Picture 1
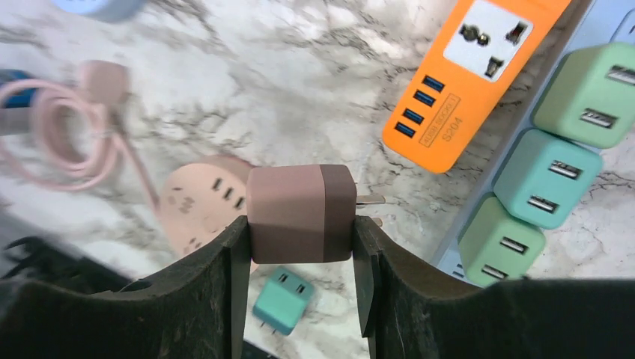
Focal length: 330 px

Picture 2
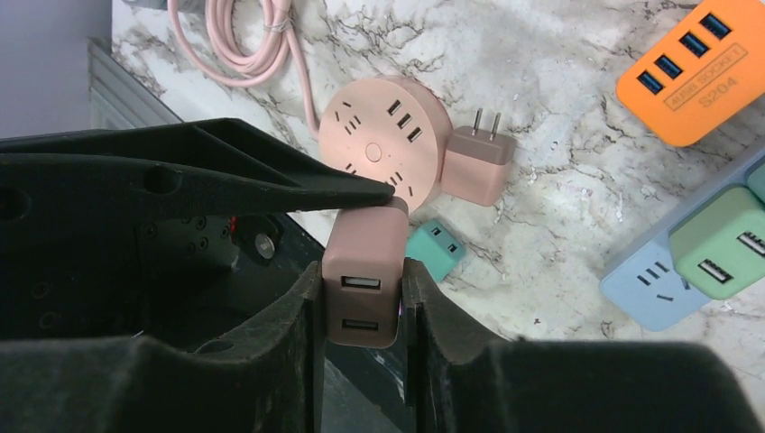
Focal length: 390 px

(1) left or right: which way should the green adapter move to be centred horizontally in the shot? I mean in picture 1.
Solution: left
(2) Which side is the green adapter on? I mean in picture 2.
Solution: right
